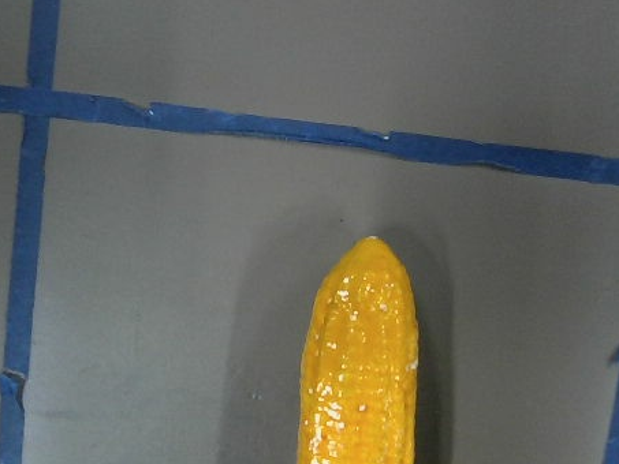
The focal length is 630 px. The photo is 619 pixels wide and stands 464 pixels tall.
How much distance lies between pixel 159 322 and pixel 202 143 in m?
0.070

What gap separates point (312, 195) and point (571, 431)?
13.6cm

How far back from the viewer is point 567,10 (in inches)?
9.24

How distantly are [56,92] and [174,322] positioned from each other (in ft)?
0.315

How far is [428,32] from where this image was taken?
0.767ft

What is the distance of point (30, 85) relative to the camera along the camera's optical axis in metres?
0.231

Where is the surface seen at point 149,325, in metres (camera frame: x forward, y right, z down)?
(0.238, -0.061, 0.036)

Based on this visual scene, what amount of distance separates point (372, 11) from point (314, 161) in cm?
5.7

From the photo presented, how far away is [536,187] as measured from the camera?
23.9 cm

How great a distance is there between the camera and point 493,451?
0.245 m

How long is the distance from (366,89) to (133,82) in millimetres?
86

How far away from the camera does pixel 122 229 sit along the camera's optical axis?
0.236 metres

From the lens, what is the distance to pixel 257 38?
0.232 m

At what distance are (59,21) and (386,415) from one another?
181 millimetres

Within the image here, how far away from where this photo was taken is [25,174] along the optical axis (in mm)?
233

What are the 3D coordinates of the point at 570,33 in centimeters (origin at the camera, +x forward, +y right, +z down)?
(23.5, 9.4, -7.1)

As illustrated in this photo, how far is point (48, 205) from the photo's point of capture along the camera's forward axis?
0.234m

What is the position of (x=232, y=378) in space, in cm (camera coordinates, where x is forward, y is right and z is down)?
(24.1, -3.0, 5.7)
